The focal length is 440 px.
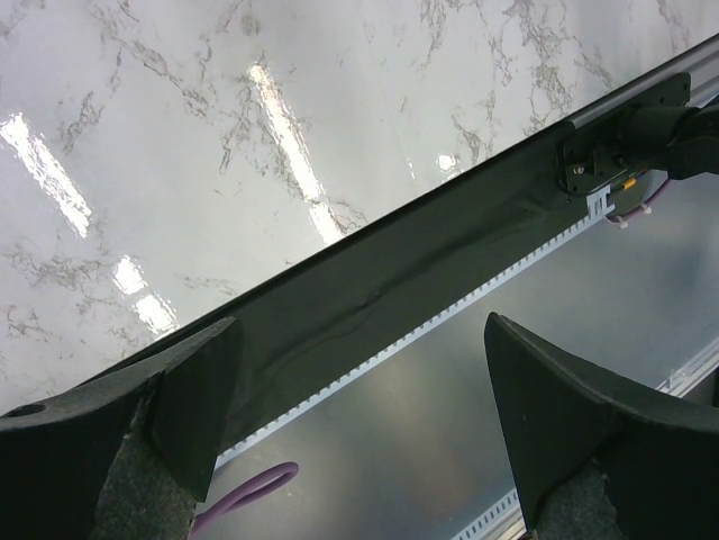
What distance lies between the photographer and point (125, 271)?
0.990 ft

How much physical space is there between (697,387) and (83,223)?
3.223 ft

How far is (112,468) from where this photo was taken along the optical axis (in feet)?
0.245

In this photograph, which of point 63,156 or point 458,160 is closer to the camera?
point 63,156

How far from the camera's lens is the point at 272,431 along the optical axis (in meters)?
0.400

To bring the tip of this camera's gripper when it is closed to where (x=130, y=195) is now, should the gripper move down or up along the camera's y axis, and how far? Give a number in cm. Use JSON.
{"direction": "up", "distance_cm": 6.9}

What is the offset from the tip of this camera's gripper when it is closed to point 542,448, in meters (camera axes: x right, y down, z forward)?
(0.042, 0.022, -0.049)

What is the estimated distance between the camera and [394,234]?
38.8 centimetres

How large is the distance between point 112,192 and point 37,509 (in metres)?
0.265

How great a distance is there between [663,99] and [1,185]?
60.3cm

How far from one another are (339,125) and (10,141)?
20.7cm

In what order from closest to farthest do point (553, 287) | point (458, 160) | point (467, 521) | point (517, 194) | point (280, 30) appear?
point (280, 30), point (458, 160), point (517, 194), point (553, 287), point (467, 521)

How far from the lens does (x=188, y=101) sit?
28.5 cm

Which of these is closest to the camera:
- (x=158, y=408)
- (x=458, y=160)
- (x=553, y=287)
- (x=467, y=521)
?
(x=158, y=408)

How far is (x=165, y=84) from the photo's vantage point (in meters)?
0.276

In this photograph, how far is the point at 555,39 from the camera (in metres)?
0.400

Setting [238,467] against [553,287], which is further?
[553,287]

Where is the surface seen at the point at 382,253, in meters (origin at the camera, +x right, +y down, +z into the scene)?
(0.015, -0.016, 0.389)

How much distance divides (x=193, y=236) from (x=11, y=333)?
5.10 inches

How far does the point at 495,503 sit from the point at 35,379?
1.904 feet

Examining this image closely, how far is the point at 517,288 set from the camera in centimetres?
48.6

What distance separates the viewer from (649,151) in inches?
16.81

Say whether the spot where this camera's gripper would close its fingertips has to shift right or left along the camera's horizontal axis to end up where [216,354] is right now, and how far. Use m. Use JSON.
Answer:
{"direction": "left", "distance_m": 0.041}

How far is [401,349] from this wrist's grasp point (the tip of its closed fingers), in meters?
0.298

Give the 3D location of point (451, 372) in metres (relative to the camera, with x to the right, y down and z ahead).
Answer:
(0.094, 0.111, 0.484)

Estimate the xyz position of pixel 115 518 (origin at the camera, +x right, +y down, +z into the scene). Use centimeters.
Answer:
(-4.4, 4.3, 7.6)

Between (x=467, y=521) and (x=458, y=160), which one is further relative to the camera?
(x=467, y=521)
